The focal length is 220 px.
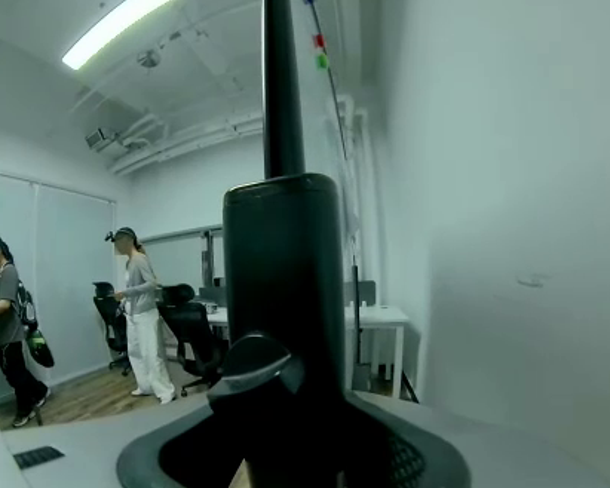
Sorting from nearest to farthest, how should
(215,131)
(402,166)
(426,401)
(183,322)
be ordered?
(426,401), (183,322), (402,166), (215,131)

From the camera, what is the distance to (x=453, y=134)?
38.61 inches

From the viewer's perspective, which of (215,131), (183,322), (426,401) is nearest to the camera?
(426,401)

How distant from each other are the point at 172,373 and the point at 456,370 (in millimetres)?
2821

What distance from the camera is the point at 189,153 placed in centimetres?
294.3

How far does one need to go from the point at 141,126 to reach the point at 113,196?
1120mm

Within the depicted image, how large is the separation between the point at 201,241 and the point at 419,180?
2.57 metres

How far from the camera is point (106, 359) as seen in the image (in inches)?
84.15

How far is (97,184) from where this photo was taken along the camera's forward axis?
8.225 feet

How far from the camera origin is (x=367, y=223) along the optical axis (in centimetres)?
231.5

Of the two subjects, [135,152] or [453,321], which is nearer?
[453,321]

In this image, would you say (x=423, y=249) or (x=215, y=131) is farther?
(x=215, y=131)

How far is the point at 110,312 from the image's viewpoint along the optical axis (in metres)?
2.01

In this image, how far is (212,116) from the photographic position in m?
2.84

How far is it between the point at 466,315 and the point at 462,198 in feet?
1.83

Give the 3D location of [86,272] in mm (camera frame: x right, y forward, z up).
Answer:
(-2873, 2203, -265)

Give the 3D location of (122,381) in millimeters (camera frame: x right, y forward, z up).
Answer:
(-2081, 1775, -1501)

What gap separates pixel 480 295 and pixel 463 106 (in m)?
0.83

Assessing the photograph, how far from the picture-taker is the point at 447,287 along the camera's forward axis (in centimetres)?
115.5

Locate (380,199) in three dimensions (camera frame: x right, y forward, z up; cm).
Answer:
(79.5, 233.4, 47.9)

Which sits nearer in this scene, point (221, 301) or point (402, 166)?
point (402, 166)

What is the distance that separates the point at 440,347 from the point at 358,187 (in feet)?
5.74

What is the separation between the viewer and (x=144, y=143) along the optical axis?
8.764 ft
